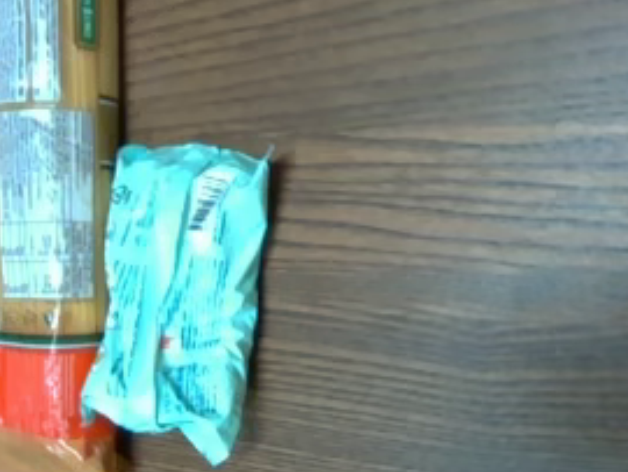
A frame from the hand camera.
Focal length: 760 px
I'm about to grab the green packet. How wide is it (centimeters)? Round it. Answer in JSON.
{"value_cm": 6}
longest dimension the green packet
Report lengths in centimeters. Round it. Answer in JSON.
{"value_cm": 12}
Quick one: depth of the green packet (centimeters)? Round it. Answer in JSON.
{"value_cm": 31}
